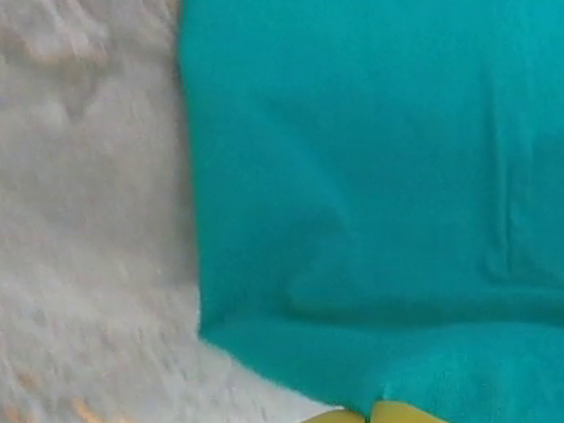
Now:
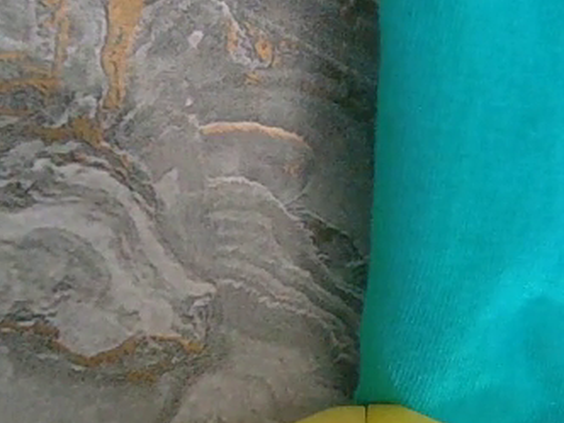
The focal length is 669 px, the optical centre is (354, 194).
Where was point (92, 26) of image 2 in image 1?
out of view
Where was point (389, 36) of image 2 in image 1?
out of view
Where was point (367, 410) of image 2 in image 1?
on the gripper
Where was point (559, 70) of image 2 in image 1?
out of view
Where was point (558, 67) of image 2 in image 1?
out of view
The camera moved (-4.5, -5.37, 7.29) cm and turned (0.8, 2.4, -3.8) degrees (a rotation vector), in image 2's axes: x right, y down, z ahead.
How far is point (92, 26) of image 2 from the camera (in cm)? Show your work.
Same point in image 1: out of view, so can't triangulate
Depth by eye ≈ 7.8 cm
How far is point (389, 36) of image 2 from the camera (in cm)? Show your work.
Same point in image 1: out of view, so can't triangulate
Depth by eye ≈ 9.2 cm
